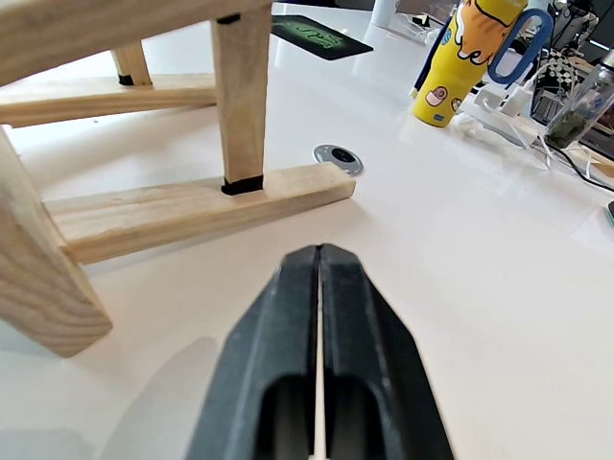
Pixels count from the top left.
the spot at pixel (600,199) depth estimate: 470 millimeters
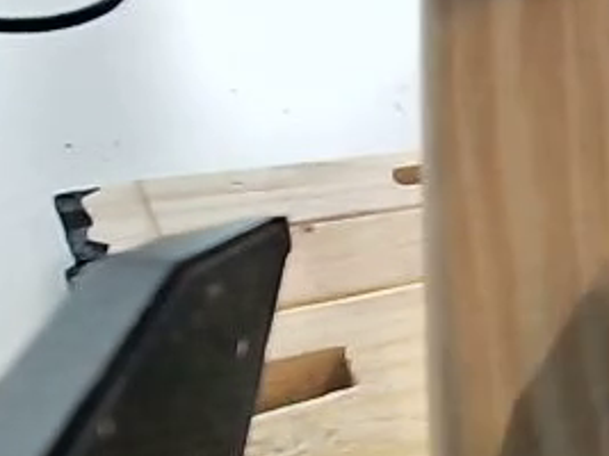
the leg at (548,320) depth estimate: 89 millimeters
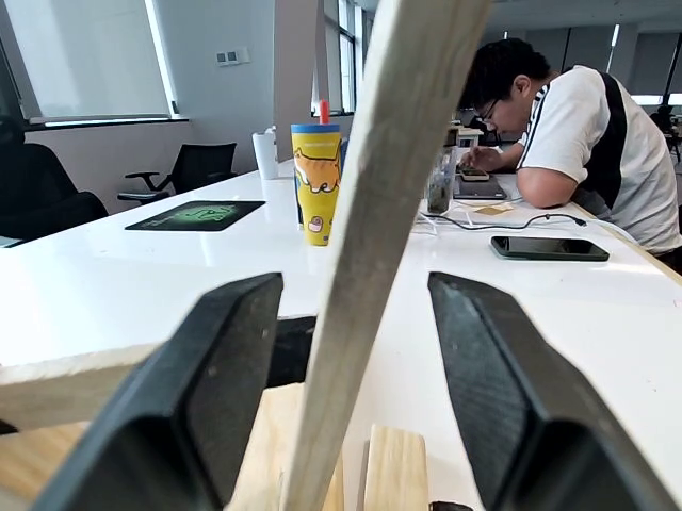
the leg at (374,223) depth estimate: 66 millimeters
